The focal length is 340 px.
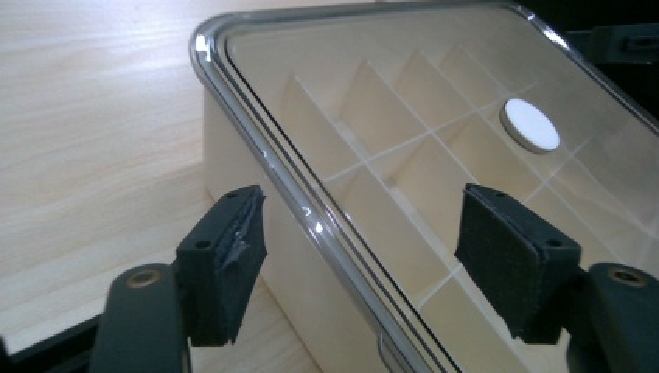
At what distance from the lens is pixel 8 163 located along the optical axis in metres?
0.15

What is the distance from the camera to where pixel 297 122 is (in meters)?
0.19

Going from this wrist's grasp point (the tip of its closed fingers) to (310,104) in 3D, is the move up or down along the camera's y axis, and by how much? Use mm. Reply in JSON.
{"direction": "up", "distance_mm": 50}

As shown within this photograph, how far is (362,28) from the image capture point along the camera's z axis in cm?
19.0

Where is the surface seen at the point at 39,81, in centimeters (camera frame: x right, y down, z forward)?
(-15.3, -5.6, 17.7)

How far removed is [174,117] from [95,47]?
6.8cm

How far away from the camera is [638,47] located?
0.736ft

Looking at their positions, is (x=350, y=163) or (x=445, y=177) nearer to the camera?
(x=350, y=163)

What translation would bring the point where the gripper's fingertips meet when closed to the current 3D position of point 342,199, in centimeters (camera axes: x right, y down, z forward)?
(-0.3, -0.1, 6.7)

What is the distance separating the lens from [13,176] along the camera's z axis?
0.15 m

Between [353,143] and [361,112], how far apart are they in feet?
0.07

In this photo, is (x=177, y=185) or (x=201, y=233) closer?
(x=201, y=233)

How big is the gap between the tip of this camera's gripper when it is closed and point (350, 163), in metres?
0.06

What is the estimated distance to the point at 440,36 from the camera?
0.843ft

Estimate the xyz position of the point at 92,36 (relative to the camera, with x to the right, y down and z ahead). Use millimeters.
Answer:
(-146, -92, 205)

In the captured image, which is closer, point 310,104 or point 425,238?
point 425,238

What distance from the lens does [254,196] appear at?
3.99 inches

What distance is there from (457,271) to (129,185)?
0.16m

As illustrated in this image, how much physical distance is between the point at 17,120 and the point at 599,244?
323 millimetres

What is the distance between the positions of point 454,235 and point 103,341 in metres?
0.19

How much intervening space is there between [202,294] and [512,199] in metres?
0.08

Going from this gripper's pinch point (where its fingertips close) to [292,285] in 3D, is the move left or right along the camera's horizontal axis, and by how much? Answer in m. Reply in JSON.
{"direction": "left", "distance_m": 0.024}

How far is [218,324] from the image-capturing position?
0.231 ft

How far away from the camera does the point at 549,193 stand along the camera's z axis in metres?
0.21

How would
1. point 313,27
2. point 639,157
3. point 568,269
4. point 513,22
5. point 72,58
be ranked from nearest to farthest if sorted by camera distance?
point 568,269
point 313,27
point 72,58
point 639,157
point 513,22

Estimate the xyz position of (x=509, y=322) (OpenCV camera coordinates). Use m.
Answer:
(0.041, 0.031, 0.077)

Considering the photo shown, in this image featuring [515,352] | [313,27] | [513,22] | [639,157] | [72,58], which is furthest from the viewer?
[513,22]
